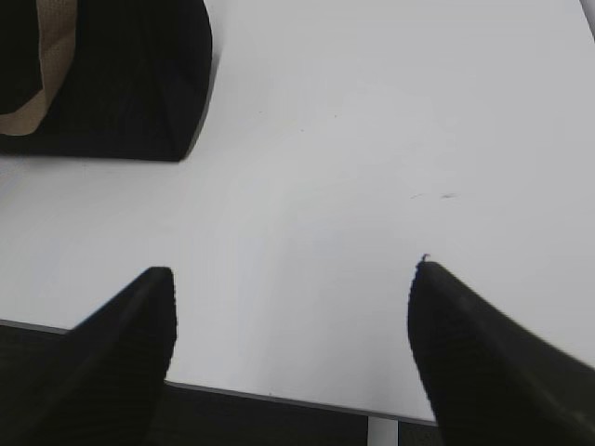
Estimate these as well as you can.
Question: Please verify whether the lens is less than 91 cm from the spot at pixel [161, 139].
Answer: yes

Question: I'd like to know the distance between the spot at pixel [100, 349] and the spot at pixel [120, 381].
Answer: 1.0 cm

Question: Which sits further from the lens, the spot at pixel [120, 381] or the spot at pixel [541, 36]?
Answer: the spot at pixel [541, 36]

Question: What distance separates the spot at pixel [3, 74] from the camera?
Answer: 34.7 cm

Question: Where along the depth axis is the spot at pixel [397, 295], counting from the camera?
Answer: 34.6 cm

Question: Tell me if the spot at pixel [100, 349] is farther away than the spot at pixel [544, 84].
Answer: no

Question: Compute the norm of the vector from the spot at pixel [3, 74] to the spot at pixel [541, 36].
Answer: 51.6 cm

